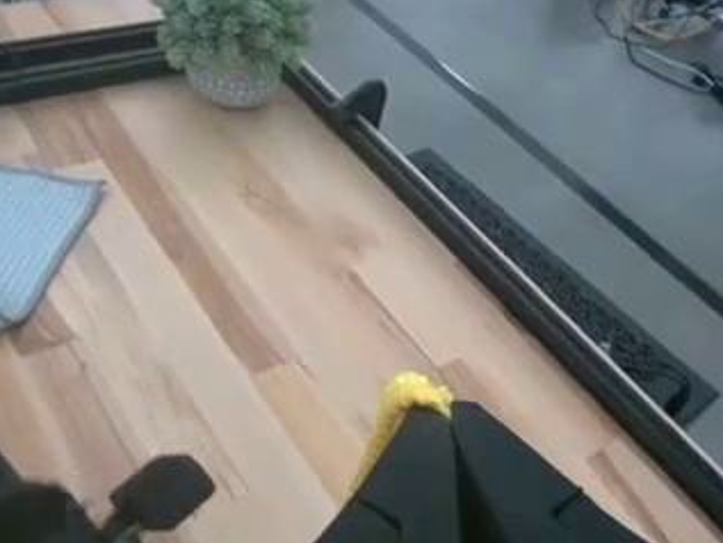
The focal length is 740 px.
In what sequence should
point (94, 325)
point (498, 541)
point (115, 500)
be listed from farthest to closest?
point (94, 325) → point (115, 500) → point (498, 541)

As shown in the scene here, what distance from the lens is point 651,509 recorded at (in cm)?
50.8

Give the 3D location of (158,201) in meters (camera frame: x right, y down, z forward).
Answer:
(-0.176, -0.060, 0.642)

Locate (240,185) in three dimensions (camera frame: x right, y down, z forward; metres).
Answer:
(-0.110, -0.077, 0.678)

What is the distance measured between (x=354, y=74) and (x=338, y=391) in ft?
7.336

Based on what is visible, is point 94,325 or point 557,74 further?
point 557,74

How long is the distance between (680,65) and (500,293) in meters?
2.982

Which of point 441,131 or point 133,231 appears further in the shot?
point 441,131

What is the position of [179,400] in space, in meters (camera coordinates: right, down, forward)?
(-0.125, 0.088, 0.503)

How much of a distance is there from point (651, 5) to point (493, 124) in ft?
4.812

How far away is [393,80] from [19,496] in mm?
2495

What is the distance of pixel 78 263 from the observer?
573mm

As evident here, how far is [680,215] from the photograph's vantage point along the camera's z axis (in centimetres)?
238.0

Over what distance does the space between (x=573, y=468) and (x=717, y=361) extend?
5.275 feet

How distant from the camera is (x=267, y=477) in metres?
0.474

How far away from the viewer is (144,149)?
0.689 meters

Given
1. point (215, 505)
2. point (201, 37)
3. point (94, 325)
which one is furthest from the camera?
point (201, 37)

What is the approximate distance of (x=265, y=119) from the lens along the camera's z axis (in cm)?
75.9

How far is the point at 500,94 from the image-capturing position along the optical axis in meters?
2.721

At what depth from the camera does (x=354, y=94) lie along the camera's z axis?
30.05 inches

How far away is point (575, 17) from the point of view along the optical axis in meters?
3.342

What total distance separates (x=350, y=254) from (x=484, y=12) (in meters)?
2.838

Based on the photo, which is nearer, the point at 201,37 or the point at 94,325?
the point at 94,325
